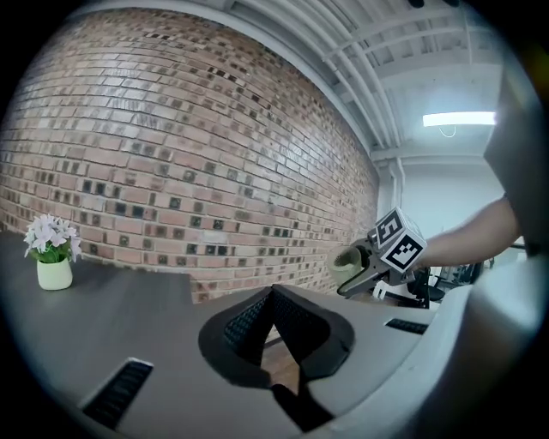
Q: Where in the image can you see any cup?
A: (349, 260)
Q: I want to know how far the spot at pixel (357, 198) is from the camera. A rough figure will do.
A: About 1479 mm.
